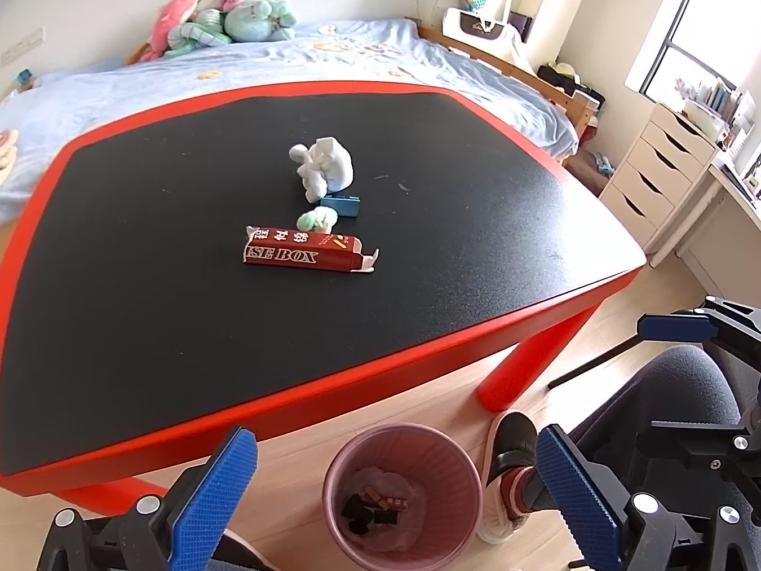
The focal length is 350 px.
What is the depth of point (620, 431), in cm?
28.8
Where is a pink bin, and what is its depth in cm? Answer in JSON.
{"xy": [401, 499], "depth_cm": 56.9}
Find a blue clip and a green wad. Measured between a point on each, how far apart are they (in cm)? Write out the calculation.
Blue clip: pixel (342, 204), depth ~ 26.0 cm
Green wad: pixel (317, 218), depth ~ 23.2 cm
Offset in the image plane ~ 2.5 cm
Depth offset = 26.0 - 23.2 = 2.8 cm
Straight-line distance = sqrt(offset in the image plane**2 + depth offset**2) = sqrt(2.5**2 + 2.8**2) = 3.8 cm
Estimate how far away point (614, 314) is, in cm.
102.6
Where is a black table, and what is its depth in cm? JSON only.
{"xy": [167, 304], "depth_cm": 19.0}
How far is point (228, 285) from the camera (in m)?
0.208
